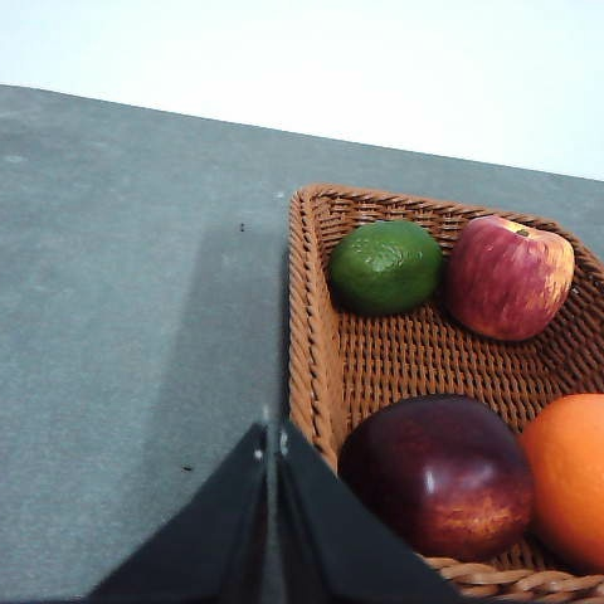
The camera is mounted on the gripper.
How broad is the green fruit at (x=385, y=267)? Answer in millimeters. 70 millimetres.
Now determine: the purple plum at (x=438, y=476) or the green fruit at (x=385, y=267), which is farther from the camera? The green fruit.
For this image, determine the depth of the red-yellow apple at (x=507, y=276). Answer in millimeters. 327 millimetres.
